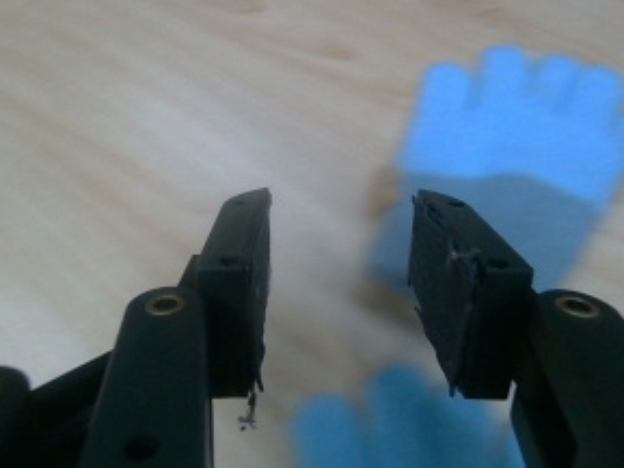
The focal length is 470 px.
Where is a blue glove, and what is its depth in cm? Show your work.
Pixel: (422, 430)
Edge pixels: (296, 417), (489, 417)
Size in pixels = 489 - 296 = 193 px
Physical size ≈ 5.4 cm
Distance = focal length * physical size / size in pixels = 470 * 5.4 / 193 = 13.2 cm
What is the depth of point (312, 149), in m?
0.180
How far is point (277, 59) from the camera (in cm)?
20.1
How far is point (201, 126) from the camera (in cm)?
18.5
